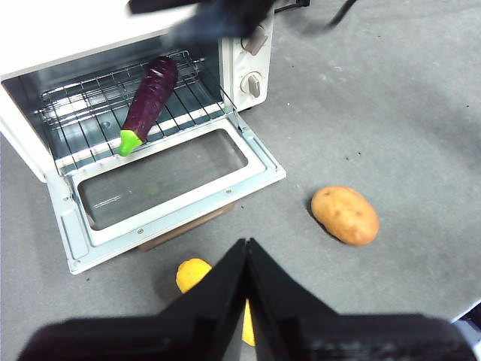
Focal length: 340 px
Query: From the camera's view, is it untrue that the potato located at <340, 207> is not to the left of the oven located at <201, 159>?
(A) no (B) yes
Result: A
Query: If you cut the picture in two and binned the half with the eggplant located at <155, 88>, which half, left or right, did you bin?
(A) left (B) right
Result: A
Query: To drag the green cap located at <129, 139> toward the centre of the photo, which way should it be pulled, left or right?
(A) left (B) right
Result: B
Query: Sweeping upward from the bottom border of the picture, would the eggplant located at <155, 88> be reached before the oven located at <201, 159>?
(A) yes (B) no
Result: B
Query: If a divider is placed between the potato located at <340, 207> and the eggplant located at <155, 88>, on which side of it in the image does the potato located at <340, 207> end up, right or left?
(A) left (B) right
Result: B
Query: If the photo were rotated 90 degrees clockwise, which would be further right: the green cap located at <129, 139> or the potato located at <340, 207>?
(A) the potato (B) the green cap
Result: B
